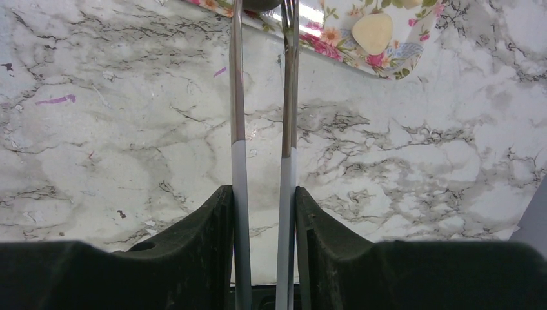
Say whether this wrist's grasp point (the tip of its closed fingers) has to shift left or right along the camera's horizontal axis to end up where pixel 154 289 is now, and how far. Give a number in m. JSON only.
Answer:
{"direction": "left", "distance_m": 0.018}

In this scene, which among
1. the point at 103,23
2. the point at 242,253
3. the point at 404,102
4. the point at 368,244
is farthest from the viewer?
the point at 404,102

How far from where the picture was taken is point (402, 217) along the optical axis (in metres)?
0.340

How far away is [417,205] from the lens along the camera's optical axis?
33.8 centimetres

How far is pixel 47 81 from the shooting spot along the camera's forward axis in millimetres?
200

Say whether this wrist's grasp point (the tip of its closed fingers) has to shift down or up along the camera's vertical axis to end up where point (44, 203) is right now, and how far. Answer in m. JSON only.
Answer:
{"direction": "down", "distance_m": 0.020}

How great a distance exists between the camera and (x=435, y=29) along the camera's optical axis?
10.14 inches

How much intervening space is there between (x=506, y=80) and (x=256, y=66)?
0.901ft

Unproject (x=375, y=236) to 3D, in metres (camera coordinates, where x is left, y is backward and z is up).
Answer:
(-0.122, -0.341, -0.097)

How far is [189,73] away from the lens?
22.1 cm

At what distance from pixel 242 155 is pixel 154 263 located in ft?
0.267

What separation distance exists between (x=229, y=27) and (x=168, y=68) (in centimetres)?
5.7

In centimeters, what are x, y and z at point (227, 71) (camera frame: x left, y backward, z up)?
(3.9, -22.8, 6.9)

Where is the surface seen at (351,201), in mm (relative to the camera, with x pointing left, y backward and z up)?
(-85, -311, -50)

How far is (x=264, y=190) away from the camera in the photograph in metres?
0.278

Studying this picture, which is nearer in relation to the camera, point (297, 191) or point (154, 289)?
point (154, 289)

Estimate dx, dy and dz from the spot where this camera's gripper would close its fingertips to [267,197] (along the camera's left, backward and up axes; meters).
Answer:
(0.003, -0.133, -0.023)

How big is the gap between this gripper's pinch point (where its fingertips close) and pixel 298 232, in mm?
35

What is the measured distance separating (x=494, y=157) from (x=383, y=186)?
0.503 feet

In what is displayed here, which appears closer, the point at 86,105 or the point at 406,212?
the point at 86,105

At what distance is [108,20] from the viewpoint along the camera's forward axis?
19.5 cm

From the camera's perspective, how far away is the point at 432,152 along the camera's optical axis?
313 millimetres

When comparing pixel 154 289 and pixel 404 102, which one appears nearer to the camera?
pixel 154 289

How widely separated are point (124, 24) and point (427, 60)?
264mm

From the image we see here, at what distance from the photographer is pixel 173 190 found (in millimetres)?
255

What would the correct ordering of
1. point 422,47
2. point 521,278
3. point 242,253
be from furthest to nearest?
point 422,47 > point 242,253 > point 521,278

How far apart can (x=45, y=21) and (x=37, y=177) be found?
0.391 ft
